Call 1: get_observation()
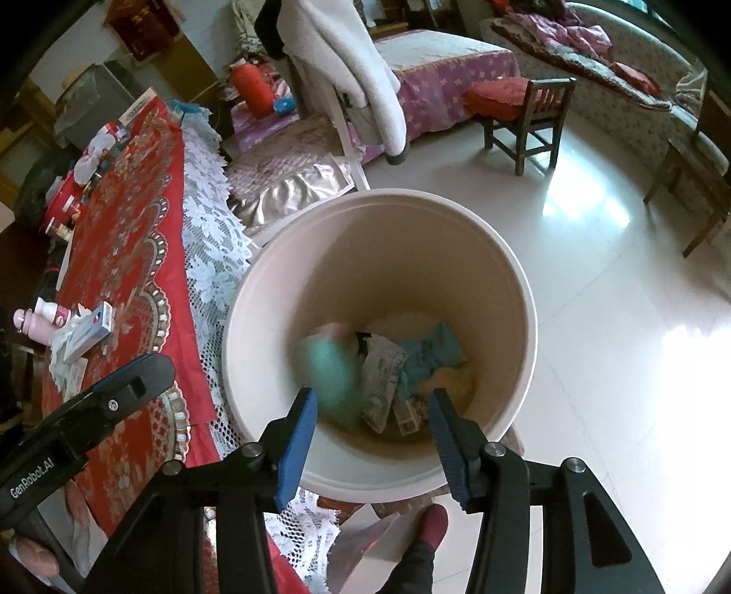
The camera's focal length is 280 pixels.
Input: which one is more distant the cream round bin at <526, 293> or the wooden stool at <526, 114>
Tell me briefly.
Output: I'd go with the wooden stool.
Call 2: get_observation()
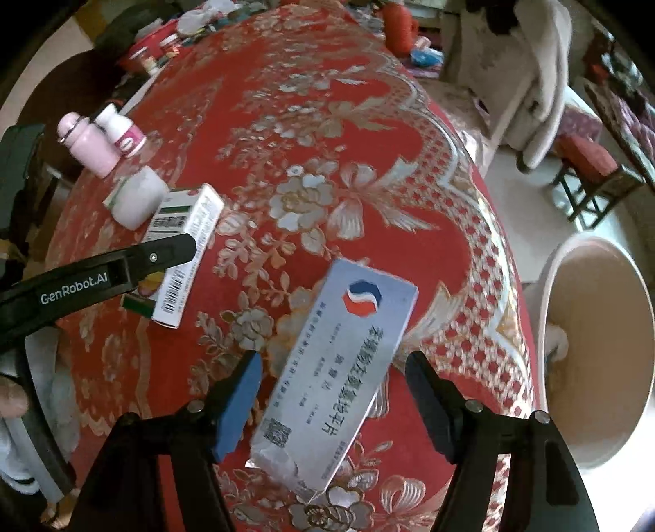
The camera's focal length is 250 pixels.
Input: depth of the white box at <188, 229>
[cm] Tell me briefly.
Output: 15.2 cm.
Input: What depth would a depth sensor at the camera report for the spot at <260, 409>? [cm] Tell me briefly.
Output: That's 13.1 cm.
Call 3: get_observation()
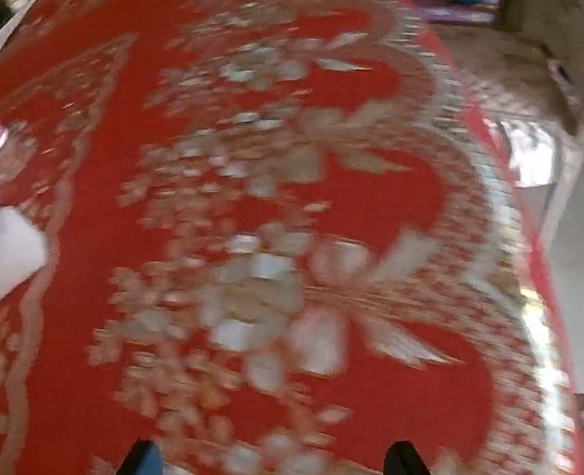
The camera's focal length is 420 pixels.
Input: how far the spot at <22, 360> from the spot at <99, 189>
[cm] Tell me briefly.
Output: About 12.4 cm.
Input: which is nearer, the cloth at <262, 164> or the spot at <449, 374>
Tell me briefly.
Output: Going with the spot at <449, 374>.
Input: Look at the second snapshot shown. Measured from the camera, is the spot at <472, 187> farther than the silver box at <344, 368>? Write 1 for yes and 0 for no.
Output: 1
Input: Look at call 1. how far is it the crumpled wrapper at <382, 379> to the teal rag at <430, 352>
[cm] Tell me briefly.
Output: About 7.9 cm.
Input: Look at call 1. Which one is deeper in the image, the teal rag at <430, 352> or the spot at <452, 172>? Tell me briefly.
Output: That's the spot at <452, 172>.
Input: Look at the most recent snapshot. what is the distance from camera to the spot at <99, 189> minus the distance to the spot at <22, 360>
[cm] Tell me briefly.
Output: Around 6.5 cm deeper.
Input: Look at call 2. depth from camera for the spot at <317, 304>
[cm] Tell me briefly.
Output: I'd say 12.4 cm.
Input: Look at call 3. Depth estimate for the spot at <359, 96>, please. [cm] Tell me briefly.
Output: Depth: 26.1 cm.
